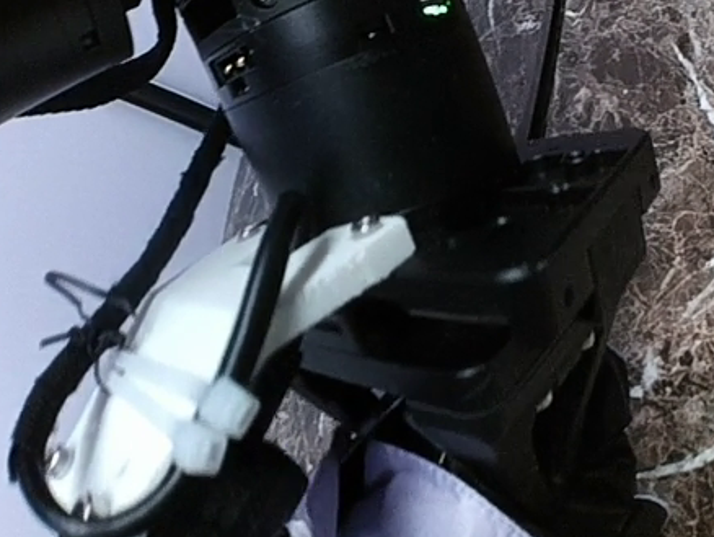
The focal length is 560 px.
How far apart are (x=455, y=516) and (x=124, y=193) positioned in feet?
2.303

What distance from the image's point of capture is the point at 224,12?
0.094 m

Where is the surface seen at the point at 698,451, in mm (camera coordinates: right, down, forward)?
(116, 60, 158)

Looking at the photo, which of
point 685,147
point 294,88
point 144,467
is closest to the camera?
point 144,467

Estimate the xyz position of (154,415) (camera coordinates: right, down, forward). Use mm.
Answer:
(-30, 22, 77)

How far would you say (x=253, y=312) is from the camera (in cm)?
7.3

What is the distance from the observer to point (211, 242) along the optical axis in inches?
29.53

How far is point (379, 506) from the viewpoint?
0.124 metres

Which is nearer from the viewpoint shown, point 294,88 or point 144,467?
point 144,467

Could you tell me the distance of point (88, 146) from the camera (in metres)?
0.701

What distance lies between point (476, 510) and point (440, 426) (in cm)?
2.5

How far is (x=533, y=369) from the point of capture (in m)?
0.097

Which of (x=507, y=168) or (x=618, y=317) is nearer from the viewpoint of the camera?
(x=507, y=168)

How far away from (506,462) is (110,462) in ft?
0.240

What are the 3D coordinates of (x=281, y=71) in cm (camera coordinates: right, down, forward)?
(-1.3, -3.4, 9.2)

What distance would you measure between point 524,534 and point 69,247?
0.664m

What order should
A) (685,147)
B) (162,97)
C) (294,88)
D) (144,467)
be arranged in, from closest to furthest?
(144,467)
(294,88)
(685,147)
(162,97)

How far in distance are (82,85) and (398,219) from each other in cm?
6.8

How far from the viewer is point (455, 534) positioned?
110 millimetres

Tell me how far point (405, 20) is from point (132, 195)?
70.1cm

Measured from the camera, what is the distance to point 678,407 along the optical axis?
0.559ft

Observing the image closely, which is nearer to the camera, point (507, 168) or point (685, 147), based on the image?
point (507, 168)

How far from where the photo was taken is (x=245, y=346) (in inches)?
2.82
